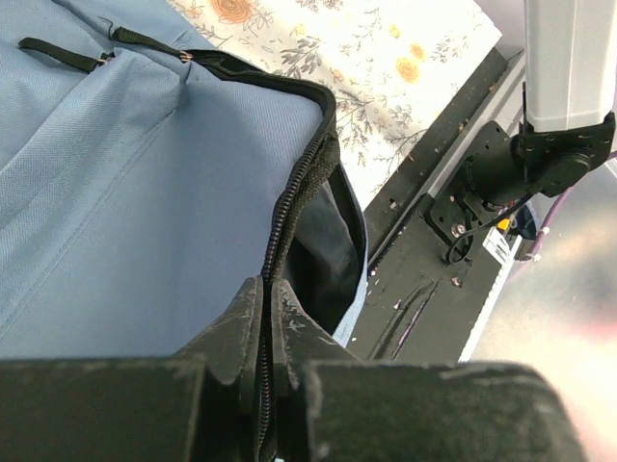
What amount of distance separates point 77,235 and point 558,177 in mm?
393

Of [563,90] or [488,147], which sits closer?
[563,90]

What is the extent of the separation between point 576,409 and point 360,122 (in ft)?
1.25

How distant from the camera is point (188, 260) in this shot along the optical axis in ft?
0.83

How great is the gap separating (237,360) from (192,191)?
7.88 inches

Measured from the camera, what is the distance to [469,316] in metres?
0.42

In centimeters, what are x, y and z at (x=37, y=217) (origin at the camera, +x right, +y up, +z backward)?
(-15.1, 0.8, -21.8)

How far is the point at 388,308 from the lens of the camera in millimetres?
381

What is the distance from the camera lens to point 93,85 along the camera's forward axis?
233 mm

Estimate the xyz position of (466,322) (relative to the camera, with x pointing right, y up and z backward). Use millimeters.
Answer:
(154, -90, -418)

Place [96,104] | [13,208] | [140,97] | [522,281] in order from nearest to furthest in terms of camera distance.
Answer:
1. [13,208]
2. [96,104]
3. [140,97]
4. [522,281]

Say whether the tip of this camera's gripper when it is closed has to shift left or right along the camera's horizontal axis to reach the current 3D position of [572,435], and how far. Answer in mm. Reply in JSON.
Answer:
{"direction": "right", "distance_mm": 34}

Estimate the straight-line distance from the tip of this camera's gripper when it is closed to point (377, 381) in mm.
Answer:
117

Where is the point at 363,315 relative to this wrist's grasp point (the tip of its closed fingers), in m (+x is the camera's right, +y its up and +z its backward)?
(0.062, -0.053, -0.219)

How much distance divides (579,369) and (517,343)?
100 millimetres

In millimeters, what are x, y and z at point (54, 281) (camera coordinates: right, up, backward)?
(-145, -29, -225)

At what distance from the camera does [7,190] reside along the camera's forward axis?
200 mm

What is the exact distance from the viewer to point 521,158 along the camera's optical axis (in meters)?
0.42

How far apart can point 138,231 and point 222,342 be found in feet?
0.62

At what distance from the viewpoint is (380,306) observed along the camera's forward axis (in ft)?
1.24

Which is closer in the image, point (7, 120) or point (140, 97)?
point (7, 120)

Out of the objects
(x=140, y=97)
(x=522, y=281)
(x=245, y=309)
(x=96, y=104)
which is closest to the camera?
(x=245, y=309)

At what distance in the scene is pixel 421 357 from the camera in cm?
37.9

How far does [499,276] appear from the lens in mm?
463

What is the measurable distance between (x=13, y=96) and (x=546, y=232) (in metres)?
0.55

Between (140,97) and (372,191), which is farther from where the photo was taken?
(372,191)

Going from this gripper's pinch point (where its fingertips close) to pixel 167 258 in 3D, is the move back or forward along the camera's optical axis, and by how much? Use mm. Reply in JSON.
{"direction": "forward", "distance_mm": 106}
